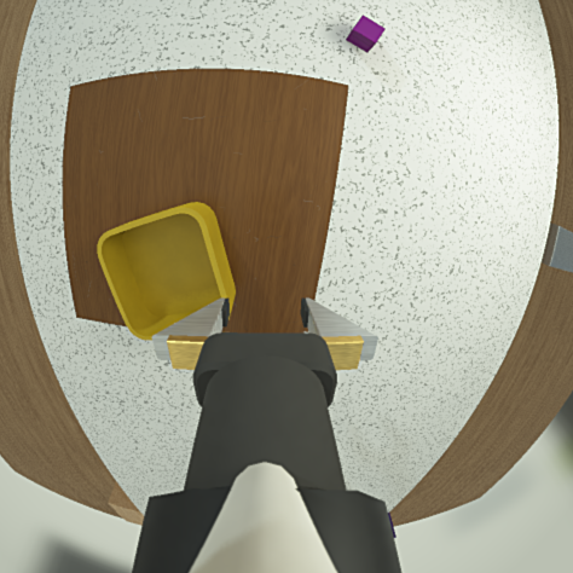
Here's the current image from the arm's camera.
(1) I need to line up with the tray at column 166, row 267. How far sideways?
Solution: 4.5 in to the left
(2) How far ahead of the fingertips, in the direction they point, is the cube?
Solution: About 4.2 in
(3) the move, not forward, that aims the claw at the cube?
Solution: 4.0 in to the right and 9.6 in up
